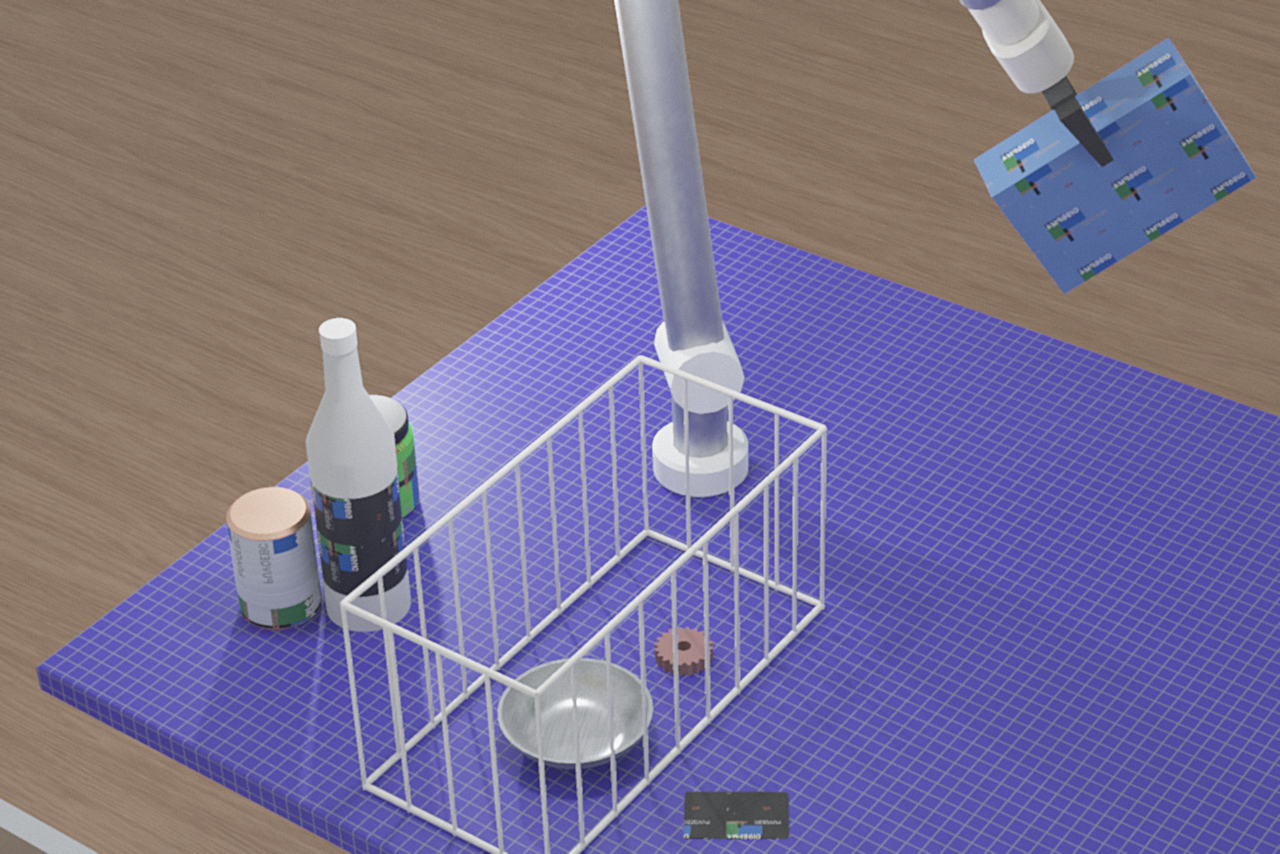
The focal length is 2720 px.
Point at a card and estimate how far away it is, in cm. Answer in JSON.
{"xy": [736, 815], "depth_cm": 222.7}
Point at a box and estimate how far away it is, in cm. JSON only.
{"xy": [1131, 190], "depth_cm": 248.8}
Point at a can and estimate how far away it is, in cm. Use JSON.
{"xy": [274, 558], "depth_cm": 238.2}
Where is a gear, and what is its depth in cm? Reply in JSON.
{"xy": [686, 651], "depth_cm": 237.5}
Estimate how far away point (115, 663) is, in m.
2.40
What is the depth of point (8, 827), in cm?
195.8
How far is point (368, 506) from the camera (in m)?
2.35
